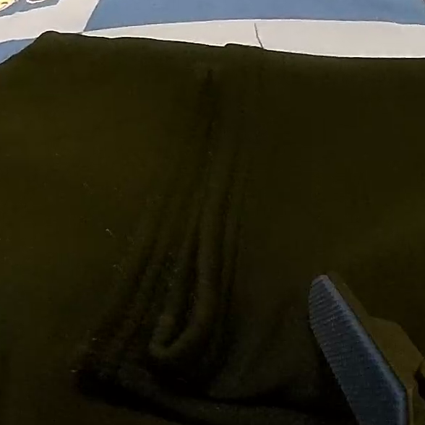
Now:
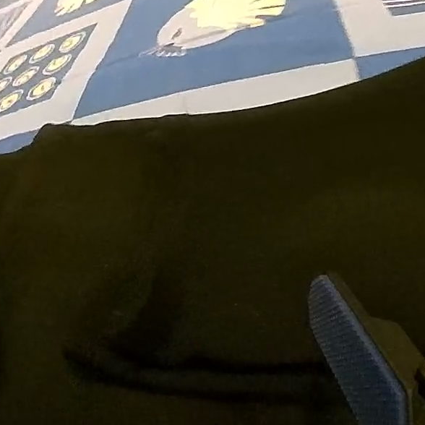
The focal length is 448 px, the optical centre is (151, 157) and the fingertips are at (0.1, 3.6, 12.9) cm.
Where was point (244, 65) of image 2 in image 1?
[302, 5]
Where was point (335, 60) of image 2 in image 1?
[410, 22]
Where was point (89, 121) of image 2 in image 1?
[106, 34]
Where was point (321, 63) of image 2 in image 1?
[394, 23]
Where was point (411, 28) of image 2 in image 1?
out of view
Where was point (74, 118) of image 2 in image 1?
[86, 30]
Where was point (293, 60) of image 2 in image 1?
[361, 12]
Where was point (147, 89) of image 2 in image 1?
[181, 10]
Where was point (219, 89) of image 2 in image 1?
[273, 26]
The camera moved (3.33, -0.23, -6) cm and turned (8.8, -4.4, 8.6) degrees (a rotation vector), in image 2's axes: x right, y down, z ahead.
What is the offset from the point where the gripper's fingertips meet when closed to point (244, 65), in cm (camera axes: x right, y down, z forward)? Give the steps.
Same point in image 1: (302, 5)
Lens distortion: too large to triangulate
Depth ≈ 31.8 cm
Right of the camera ≈ 6.8 cm
Down from the camera ≈ -6.7 cm
From the fingertips = (right, down, depth) − fingertips = (6.8, -6.7, 31.8) − (0.1, 3.6, 12.9) = (6.7, -10.3, 18.9) cm
Between the fingers? no
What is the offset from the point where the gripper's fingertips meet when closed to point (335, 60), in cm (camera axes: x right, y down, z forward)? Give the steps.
Same point in image 1: (410, 22)
Lens distortion: too large to triangulate
Depth ≈ 28.0 cm
Right of the camera ≈ 12.5 cm
Down from the camera ≈ -6.6 cm
From the fingertips = (right, down, depth) − fingertips = (12.5, -6.6, 28.0) − (0.1, 3.6, 12.9) = (12.4, -10.2, 15.1) cm
Between the fingers? no
